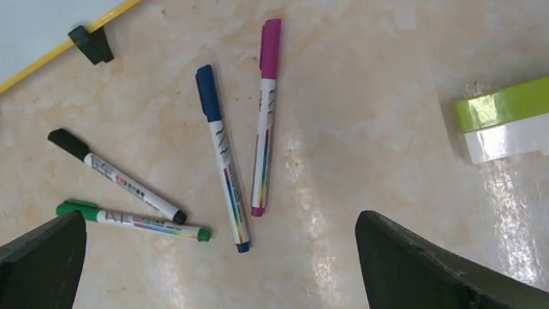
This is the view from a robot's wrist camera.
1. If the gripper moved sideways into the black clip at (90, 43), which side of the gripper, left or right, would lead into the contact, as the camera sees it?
left
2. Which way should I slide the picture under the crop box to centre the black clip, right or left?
right
